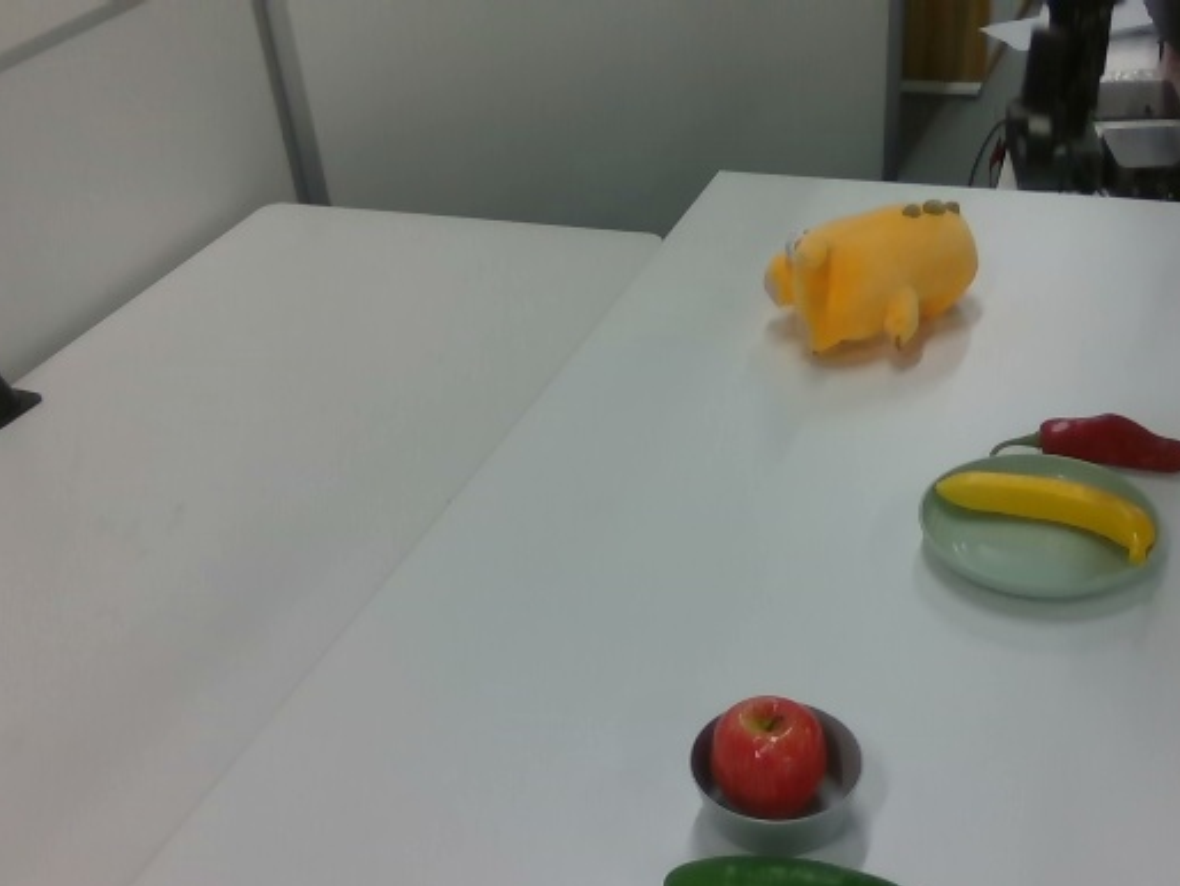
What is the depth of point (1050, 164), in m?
1.10
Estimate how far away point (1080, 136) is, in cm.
116.6
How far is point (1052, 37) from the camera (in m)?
1.06
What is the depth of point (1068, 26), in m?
1.06
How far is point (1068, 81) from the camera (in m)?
1.08
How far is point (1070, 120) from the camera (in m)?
1.16
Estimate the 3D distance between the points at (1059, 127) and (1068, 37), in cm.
6.5
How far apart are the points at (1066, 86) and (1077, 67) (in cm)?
1.6
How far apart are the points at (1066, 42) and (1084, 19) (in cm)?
2.0
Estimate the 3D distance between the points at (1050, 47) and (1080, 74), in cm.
3.3
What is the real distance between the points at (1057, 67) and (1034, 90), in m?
0.02
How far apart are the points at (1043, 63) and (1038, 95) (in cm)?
2.3
